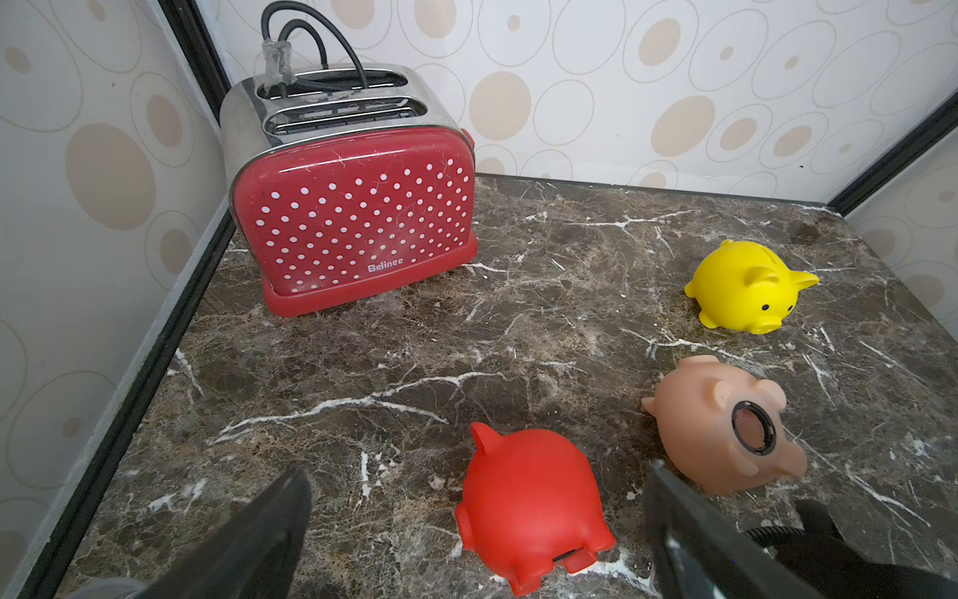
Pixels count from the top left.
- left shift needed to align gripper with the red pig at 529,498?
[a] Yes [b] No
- b
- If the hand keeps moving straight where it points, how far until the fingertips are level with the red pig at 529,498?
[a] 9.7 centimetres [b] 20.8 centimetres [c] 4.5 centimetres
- a
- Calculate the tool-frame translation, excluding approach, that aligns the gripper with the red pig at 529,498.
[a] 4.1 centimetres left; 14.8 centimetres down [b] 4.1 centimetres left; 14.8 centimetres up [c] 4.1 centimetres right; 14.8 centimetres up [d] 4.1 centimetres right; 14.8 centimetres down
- d
